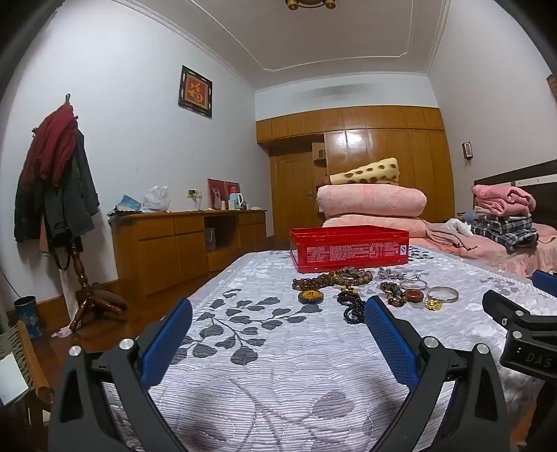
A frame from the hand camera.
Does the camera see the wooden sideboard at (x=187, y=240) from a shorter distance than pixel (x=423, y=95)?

Yep

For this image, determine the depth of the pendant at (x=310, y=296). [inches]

10.3 in, roughly.

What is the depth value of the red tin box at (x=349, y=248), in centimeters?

Estimated at 38.8 cm.

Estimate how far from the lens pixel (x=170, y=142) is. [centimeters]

Its depth is about 202.0 cm.

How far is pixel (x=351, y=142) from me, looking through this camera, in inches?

Its depth is about 128.4 in.

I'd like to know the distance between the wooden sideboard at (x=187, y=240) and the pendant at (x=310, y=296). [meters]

About 1.709 m apart.

